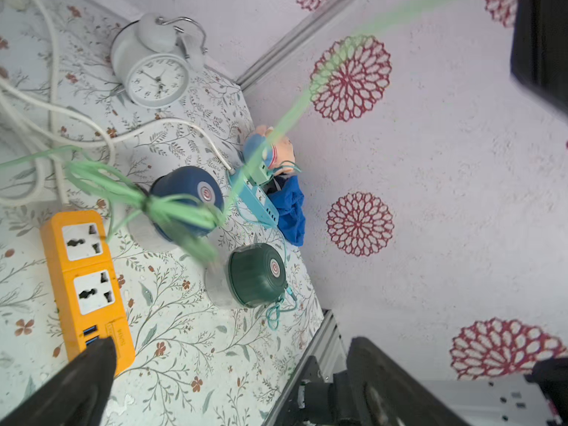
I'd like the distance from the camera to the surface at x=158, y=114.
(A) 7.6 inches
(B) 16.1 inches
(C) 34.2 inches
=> (B) 16.1 inches
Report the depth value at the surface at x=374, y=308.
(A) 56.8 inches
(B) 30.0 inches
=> (B) 30.0 inches
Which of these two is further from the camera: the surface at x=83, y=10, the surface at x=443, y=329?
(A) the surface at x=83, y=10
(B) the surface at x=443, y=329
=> (B) the surface at x=443, y=329
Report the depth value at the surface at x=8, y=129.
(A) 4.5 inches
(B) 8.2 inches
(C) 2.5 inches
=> (B) 8.2 inches
